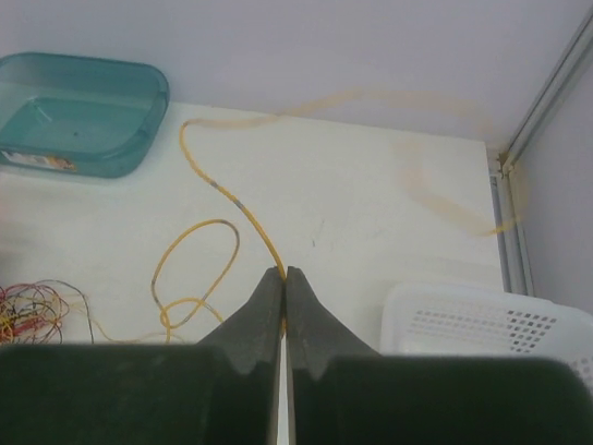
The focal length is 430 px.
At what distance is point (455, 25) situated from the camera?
2.139 ft

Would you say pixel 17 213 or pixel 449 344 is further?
pixel 17 213

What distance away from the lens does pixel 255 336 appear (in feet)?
0.27

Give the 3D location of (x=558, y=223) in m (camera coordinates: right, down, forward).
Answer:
(0.398, 0.000, 0.649)

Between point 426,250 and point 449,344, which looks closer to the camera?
point 449,344

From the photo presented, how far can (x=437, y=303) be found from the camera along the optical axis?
0.53 m

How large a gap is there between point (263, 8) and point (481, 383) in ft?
2.41

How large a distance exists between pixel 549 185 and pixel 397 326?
38.0 cm

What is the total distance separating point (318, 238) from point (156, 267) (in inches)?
10.21

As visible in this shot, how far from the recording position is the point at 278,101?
32.48 inches

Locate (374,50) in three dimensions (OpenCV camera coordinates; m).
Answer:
(0.129, -0.285, 0.706)

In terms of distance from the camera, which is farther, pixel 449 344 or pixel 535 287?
pixel 535 287

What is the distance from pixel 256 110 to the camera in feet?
2.79

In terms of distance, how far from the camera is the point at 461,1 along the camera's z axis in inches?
24.42

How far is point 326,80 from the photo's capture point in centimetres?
76.8

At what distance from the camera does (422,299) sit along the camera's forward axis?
20.72 inches

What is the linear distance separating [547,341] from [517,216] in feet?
0.95

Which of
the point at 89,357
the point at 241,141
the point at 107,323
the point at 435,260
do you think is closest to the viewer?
the point at 89,357

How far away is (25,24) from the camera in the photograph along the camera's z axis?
764mm

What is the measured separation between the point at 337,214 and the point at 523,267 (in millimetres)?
322

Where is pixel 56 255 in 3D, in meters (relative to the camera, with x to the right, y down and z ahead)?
(-0.378, 0.052, 0.652)

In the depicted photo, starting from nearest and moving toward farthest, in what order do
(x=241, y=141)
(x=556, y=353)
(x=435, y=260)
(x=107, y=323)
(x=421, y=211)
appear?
(x=556, y=353) → (x=107, y=323) → (x=435, y=260) → (x=421, y=211) → (x=241, y=141)

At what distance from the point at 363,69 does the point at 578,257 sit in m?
0.44
